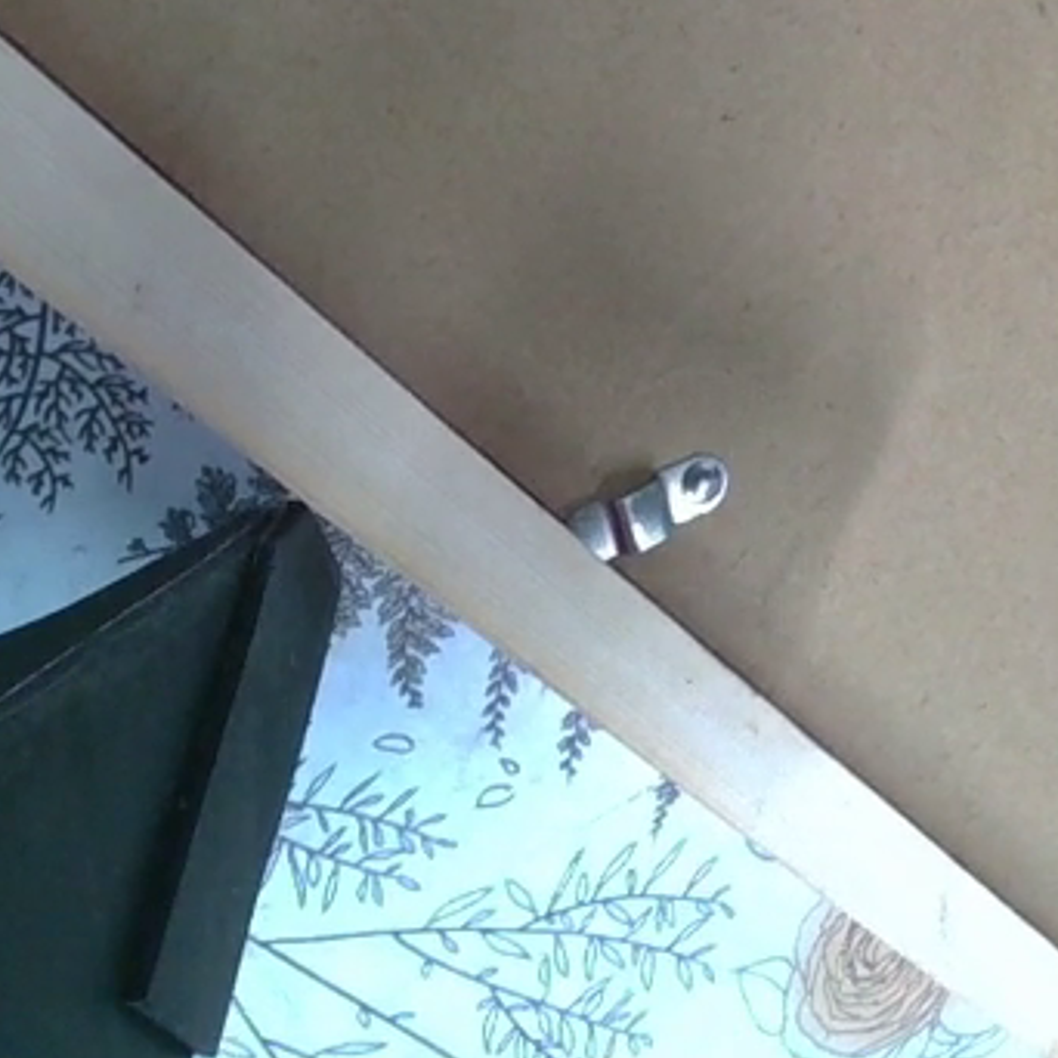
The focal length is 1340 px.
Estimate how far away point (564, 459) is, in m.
0.16
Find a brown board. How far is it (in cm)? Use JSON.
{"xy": [994, 63], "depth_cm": 17.9}
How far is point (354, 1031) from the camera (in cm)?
17.0
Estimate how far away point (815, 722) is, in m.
0.19
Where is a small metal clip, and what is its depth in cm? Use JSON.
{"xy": [629, 521], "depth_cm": 16.4}
